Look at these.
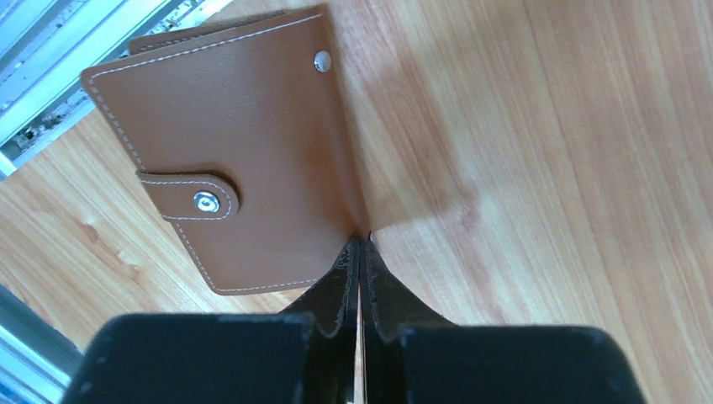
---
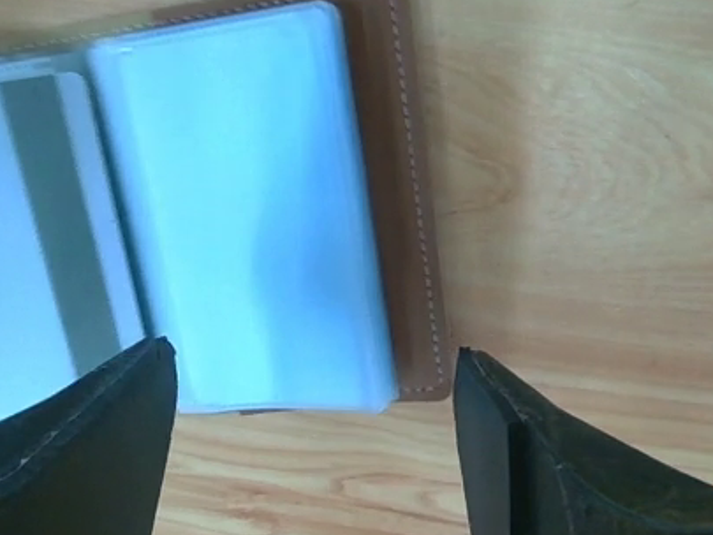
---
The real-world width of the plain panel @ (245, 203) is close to 0.058 metres.
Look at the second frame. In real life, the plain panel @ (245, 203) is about 0.092 metres long.
